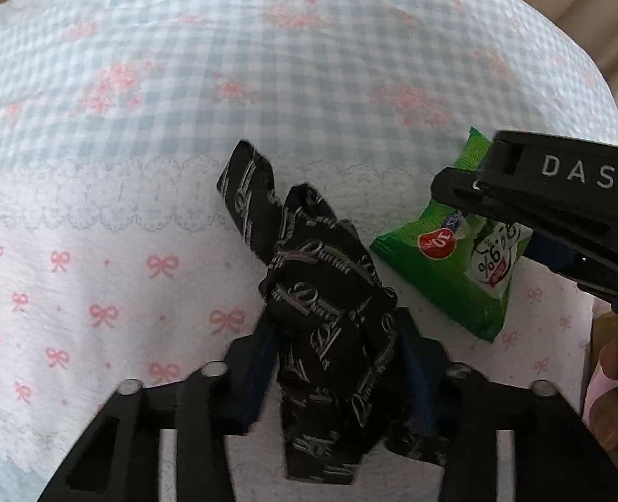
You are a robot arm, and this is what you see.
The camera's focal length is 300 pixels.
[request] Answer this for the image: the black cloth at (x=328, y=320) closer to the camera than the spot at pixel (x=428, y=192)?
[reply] Yes.
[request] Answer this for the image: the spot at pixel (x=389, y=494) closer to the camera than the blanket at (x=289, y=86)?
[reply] Yes.
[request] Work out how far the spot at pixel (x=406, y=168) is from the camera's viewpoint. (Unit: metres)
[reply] Roughly 0.152 metres.
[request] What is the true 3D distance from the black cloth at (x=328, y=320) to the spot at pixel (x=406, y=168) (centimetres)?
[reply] Approximately 9.9 centimetres.
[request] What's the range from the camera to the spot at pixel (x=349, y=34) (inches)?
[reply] Somewhere near 6.8 inches.
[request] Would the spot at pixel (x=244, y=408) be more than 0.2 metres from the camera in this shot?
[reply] No.
